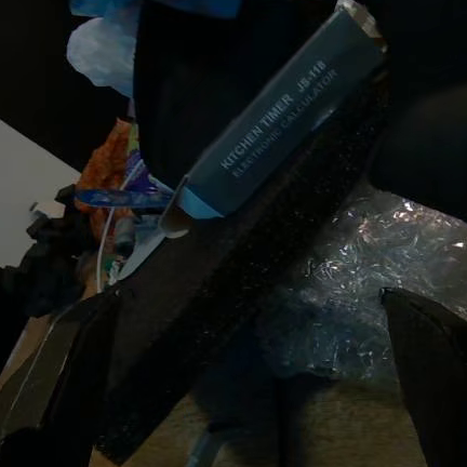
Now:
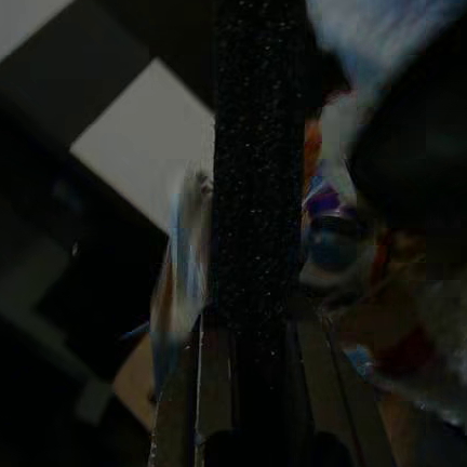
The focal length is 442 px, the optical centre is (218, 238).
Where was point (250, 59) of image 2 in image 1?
moved
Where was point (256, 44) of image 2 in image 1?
moved
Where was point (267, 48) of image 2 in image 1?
moved
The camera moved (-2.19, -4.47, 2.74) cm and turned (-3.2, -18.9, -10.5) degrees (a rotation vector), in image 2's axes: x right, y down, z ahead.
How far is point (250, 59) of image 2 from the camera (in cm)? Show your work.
Same point in image 1: it moved, so can't triangulate
Depth by eye ~ 9.4 cm
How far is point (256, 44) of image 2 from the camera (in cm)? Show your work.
Same point in image 1: it moved, so can't triangulate
Depth by eye ~ 9.3 cm
